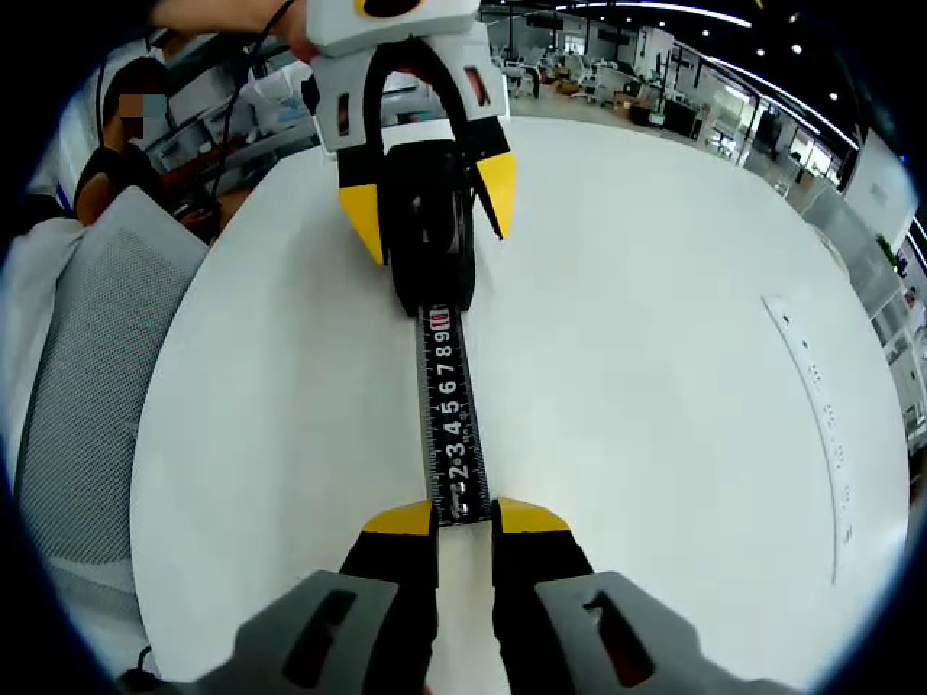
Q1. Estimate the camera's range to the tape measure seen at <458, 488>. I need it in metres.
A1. around 0.116 m

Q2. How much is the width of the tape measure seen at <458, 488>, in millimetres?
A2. around 24 mm

